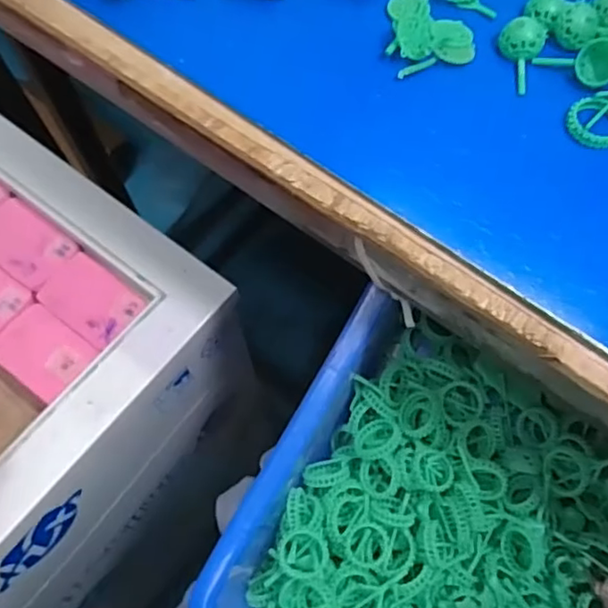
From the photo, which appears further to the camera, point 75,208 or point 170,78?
point 75,208

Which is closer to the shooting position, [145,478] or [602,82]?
[602,82]

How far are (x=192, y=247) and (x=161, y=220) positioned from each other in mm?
94

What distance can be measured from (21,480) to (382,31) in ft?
1.039

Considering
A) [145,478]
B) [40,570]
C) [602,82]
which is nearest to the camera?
[602,82]

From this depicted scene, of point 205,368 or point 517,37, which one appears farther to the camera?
point 205,368

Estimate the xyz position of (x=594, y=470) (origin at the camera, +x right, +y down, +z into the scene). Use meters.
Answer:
(0.149, 0.086, 0.302)

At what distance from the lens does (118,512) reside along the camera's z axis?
18.97 inches

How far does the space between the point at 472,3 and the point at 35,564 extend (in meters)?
0.426

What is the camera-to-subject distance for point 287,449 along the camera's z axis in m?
0.304

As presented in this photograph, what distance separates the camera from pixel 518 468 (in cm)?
31.4

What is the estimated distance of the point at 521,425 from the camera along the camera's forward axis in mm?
336

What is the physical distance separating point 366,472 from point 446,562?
0.061 meters

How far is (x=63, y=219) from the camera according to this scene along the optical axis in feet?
1.464

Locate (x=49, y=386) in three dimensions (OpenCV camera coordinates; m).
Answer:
(-0.163, 0.053, 0.397)

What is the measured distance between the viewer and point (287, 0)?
0.299 metres

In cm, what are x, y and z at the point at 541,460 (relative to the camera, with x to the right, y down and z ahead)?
(12.8, 8.4, 31.6)

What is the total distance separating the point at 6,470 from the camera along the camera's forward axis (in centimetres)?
36.2

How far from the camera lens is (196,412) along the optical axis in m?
0.499

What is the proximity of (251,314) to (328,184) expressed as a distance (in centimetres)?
79.4

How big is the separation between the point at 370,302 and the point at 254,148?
0.094 m

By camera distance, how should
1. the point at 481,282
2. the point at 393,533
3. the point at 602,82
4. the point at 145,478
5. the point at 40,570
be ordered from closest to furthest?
the point at 481,282, the point at 602,82, the point at 393,533, the point at 40,570, the point at 145,478

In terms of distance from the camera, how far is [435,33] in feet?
0.913
